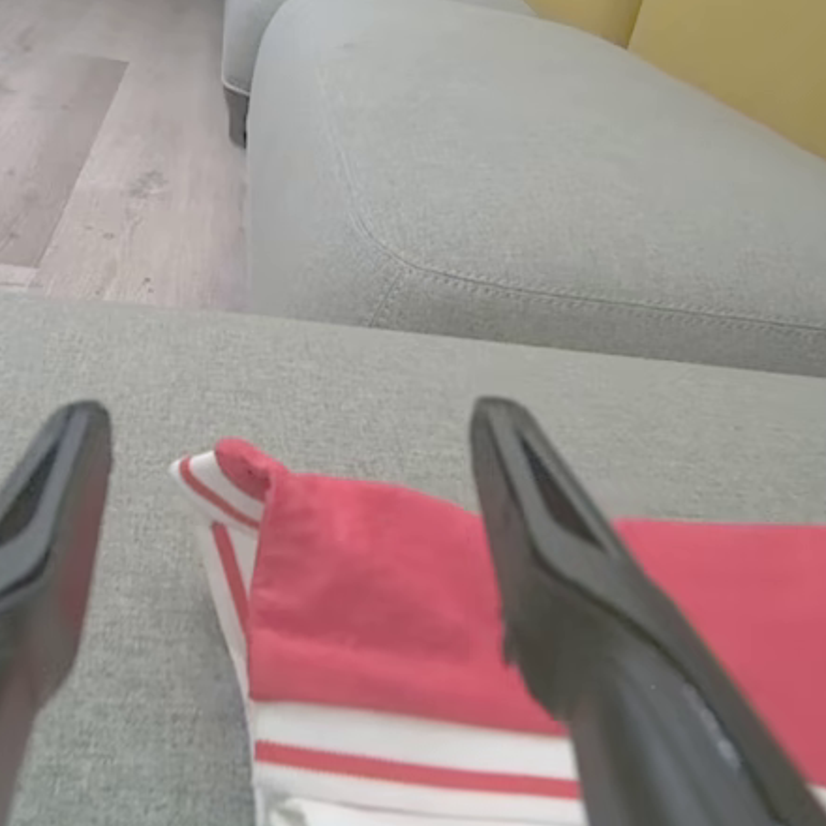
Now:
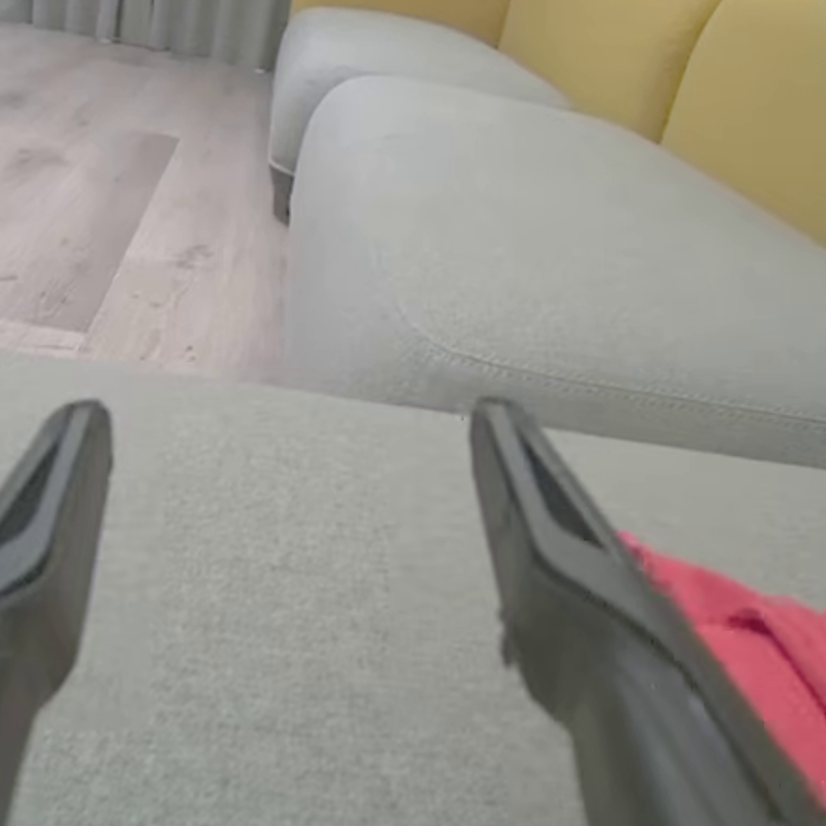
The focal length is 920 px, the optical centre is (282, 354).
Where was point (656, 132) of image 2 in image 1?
[623, 36]
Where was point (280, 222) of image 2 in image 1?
[237, 146]
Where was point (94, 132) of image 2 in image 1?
[38, 58]
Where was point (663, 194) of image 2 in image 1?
[636, 97]
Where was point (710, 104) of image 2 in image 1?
[678, 5]
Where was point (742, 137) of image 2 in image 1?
[712, 39]
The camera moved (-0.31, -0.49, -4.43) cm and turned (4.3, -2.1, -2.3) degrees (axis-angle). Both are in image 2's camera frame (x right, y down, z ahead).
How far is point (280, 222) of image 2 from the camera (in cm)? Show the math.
In image 1: (237, 146)
Lens distortion: small
Without the rotation = (237, 146) rotated by (-4.3, 2.1, 2.3) degrees = (278, 217)
Shift in y = 217 - 222 = -5 px, too small to triangulate
Depth ≈ 184.1 cm
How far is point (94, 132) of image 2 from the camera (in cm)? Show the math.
In image 1: (38, 58)
Lens distortion: small
Without the rotation = (38, 58) rotated by (-4.3, 2.1, 2.3) degrees = (89, 126)
Shift in y = 126 - 132 = -6 px, too small to triangulate
Depth ≈ 222.3 cm
